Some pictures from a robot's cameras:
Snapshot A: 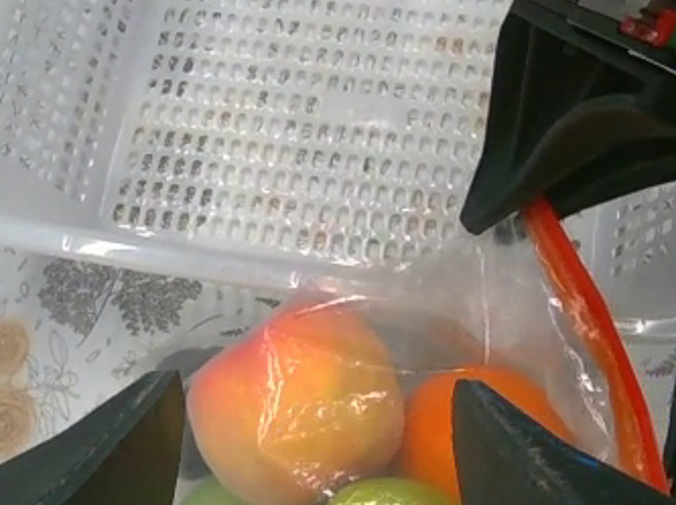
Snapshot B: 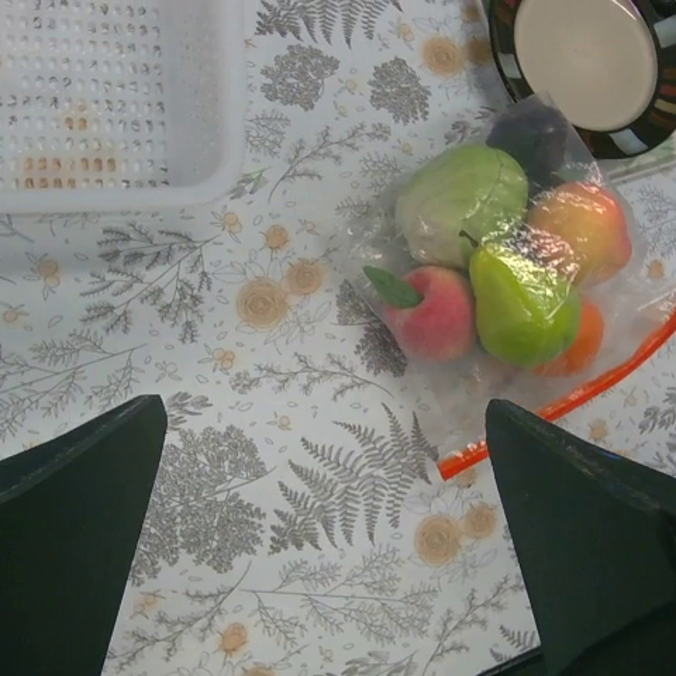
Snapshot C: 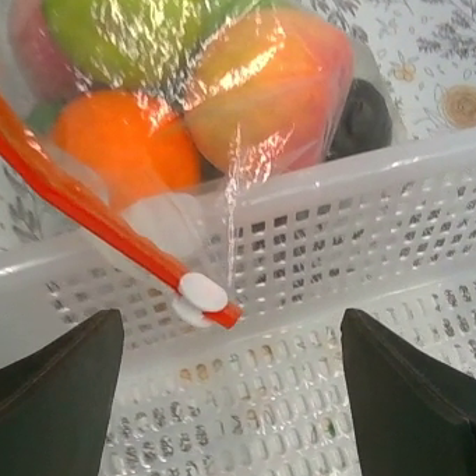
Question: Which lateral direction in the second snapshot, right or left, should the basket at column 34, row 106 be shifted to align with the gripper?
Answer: Right

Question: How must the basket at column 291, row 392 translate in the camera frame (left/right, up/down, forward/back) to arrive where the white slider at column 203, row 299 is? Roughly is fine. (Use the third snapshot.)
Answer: Left by 41 millimetres; up by 64 millimetres; back by 141 millimetres

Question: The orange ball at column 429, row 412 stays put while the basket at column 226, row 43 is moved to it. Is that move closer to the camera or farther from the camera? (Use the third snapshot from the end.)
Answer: Closer

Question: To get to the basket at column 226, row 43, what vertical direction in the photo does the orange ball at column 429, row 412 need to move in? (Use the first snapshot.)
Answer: Up

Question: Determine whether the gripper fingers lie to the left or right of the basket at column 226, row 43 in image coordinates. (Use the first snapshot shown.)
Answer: Right

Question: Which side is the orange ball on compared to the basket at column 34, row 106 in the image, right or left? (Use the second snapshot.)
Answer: Right

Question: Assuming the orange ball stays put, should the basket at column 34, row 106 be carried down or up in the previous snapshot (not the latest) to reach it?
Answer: Down

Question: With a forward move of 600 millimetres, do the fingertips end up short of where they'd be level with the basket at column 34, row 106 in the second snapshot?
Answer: No

